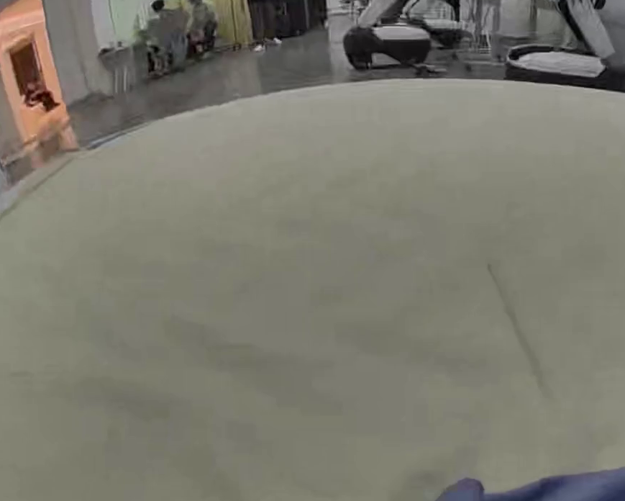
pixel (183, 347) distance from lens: 9.1 inches
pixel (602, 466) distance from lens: 4.6 inches
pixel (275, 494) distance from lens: 5.7 inches
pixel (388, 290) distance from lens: 9.2 inches
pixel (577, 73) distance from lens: 70.9 inches
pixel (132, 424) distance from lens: 7.5 inches
